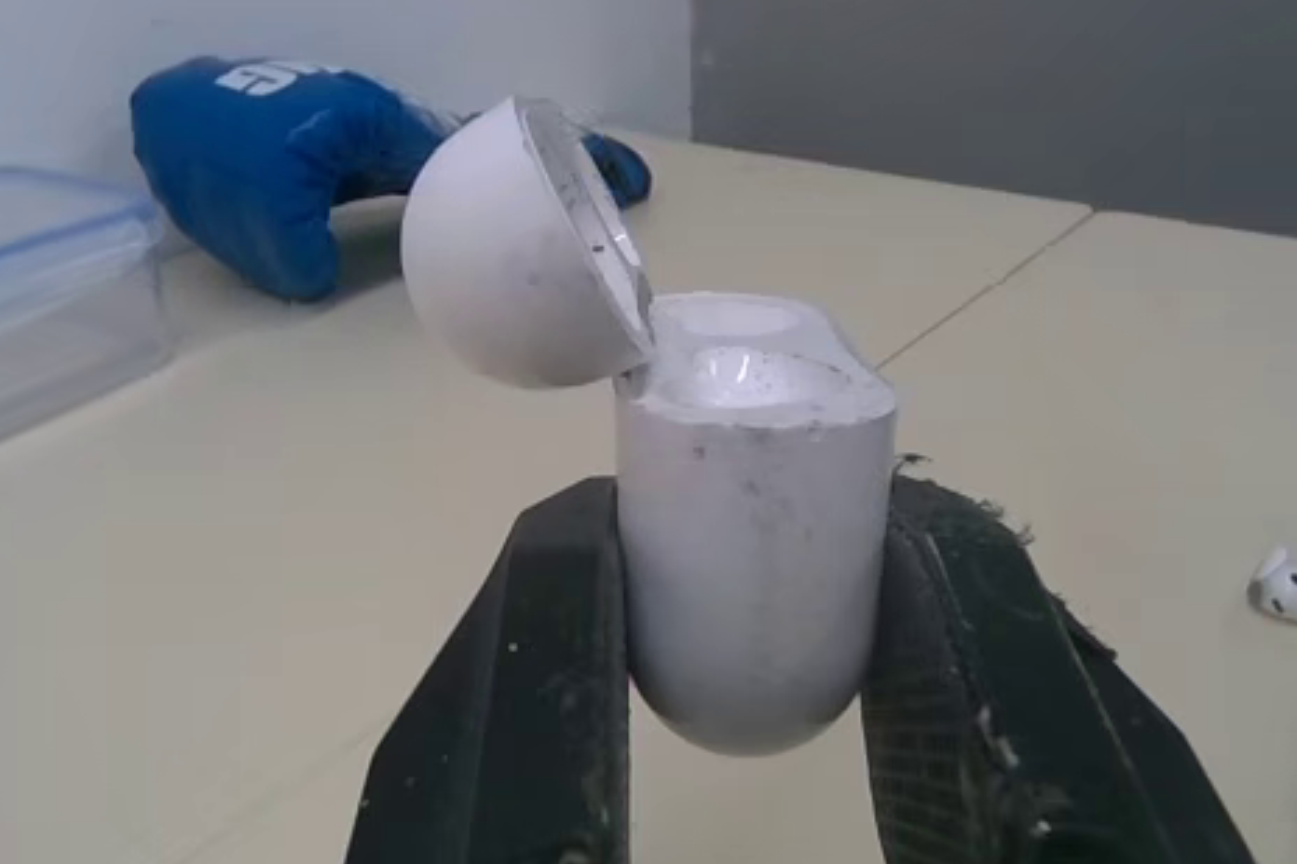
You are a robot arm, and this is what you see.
Which way in the image should the earbud at pixel <1284, 588> be dragged so it ends up nearer the lid, left or right?
Options: right | left
Answer: left
If a divider is placed between the earbud at pixel <1284, 588> and the lid, on which side of it in the image does the earbud at pixel <1284, 588> end up, right or left?
Options: left | right
Answer: right
Counting pixel rows from the top of the image, which of the lid or the earbud at pixel <1284, 588> has the higher row index?
Options: the earbud | the lid
Answer: the earbud
Suppose the picture is drawn on a screen starting at its bottom row. Which shows up first, the earbud at pixel <1284, 588> or the lid?
Options: the earbud | the lid
Answer: the earbud
